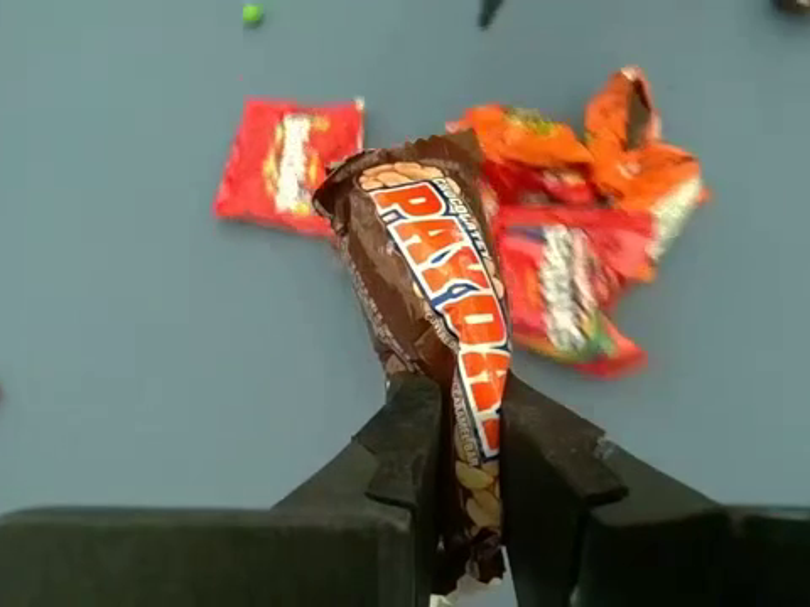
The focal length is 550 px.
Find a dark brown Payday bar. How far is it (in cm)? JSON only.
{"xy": [399, 196], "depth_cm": 10.9}
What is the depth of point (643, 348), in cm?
26.7
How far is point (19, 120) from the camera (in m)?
0.32
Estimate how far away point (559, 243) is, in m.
0.26
